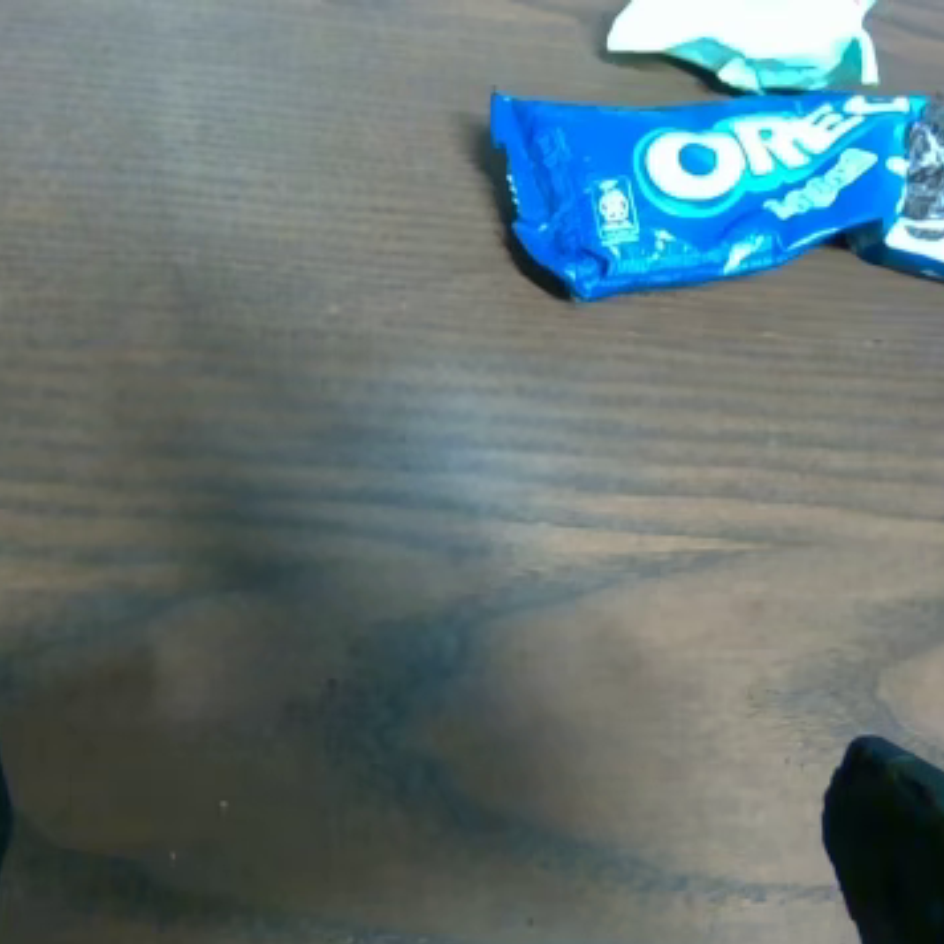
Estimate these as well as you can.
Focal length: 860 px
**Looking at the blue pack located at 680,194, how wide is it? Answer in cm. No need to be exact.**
5 cm

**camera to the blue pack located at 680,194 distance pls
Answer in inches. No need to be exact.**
9 in

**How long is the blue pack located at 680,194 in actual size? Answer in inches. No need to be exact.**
4 in

